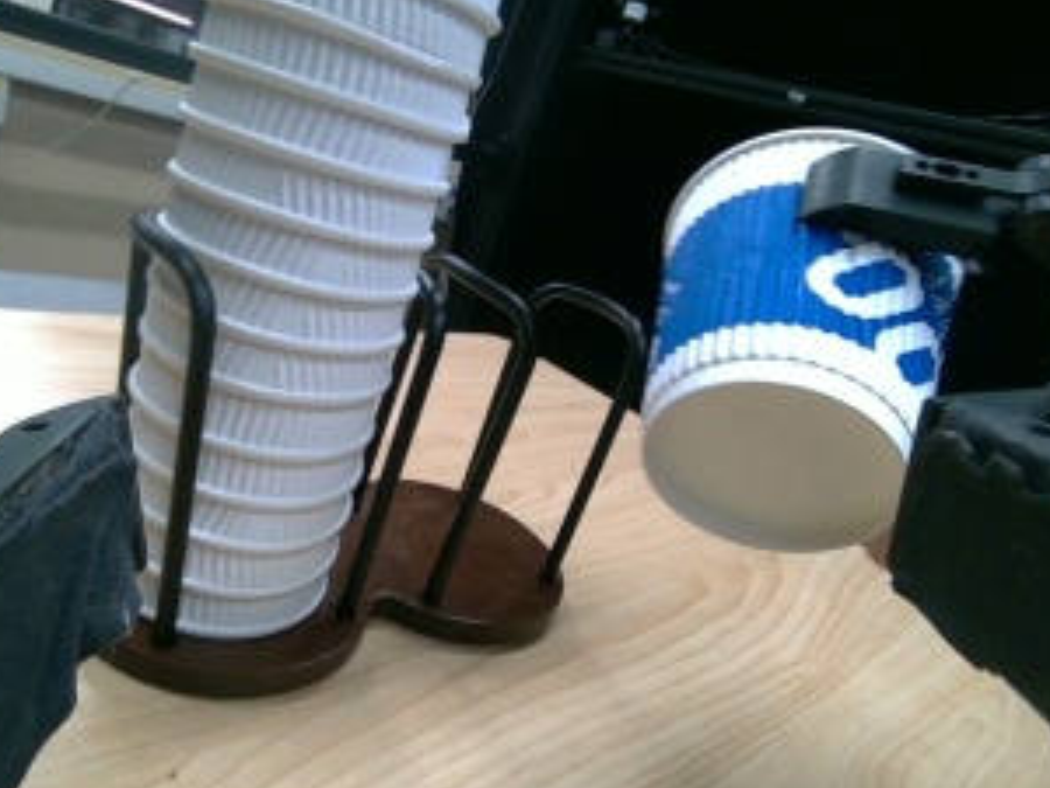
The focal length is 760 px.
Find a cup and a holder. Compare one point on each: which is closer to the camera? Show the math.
Cup: pixel (806, 313), depth ≈ 16.2 cm
Holder: pixel (446, 569), depth ≈ 28.8 cm
Depths: 16.2 < 28.8
Answer: cup
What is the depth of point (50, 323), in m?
0.453
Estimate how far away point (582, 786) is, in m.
0.244
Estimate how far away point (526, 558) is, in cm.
34.6
